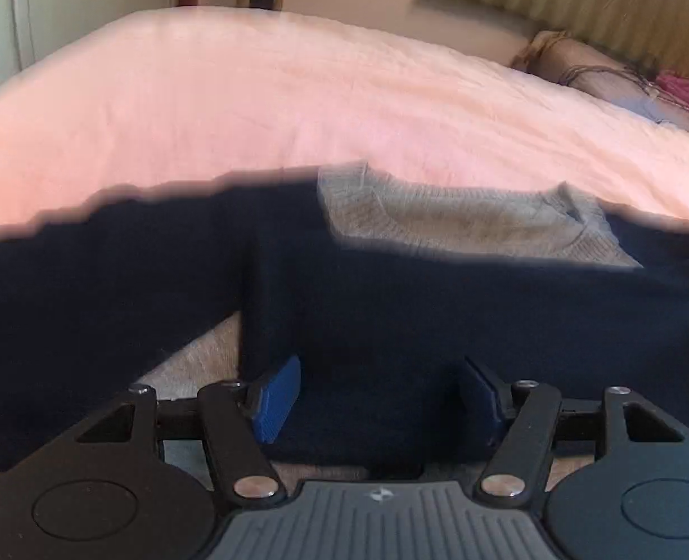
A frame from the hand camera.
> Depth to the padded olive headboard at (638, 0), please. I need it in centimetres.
82.6 cm
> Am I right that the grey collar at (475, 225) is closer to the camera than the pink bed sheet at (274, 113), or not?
Yes
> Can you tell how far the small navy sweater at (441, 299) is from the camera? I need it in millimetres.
169 mm
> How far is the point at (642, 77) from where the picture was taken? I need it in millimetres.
835 mm
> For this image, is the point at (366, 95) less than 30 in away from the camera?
Yes
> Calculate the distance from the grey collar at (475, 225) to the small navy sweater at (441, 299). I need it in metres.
0.080 m
